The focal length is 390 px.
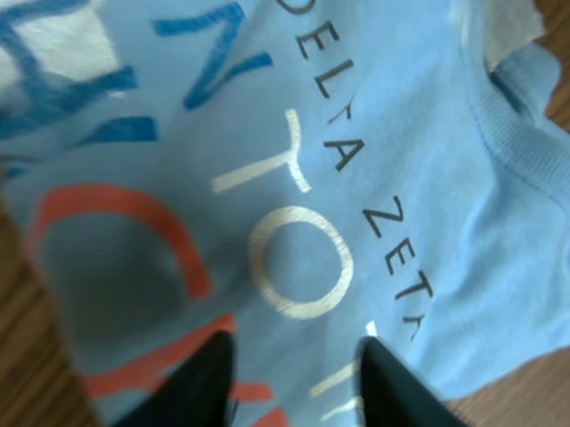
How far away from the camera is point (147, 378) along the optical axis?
0.12m

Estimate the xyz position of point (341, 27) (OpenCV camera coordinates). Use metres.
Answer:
(0.020, -0.066, 0.136)

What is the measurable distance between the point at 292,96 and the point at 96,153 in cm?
6.4

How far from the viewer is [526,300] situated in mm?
182

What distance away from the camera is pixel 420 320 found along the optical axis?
0.16m

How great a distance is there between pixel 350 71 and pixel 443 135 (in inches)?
1.96

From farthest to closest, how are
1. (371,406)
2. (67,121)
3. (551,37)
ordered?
(551,37)
(67,121)
(371,406)

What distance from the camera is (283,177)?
13.1 cm

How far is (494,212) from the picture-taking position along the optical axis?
0.17m

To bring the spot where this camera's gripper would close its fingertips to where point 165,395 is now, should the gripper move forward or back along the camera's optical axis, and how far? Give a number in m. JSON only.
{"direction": "back", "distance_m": 0.032}

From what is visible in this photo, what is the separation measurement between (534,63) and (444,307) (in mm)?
122

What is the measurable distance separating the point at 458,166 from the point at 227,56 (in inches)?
4.14

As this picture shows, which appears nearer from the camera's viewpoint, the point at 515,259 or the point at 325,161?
the point at 325,161

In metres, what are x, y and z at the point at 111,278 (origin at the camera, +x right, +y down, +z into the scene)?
(-0.052, 0.019, 0.117)

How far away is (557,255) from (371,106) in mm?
125

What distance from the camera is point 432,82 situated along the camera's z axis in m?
0.15

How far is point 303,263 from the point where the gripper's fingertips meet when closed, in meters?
0.04

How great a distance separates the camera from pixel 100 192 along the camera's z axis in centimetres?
11.5

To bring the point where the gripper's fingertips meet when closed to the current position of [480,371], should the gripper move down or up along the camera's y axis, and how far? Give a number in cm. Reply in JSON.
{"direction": "down", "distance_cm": 4.5}

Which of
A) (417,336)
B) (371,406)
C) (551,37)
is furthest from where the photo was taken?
(551,37)

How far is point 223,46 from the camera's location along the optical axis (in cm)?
12.9

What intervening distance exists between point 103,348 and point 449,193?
141 mm

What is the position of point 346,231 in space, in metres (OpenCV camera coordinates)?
(0.022, 0.007, 0.139)

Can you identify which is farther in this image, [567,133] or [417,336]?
[567,133]

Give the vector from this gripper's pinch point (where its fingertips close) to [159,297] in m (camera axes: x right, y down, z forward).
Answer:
(-0.041, -0.008, 0.024)

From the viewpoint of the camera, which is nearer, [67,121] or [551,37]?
[67,121]

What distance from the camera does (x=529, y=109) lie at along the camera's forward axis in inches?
6.88
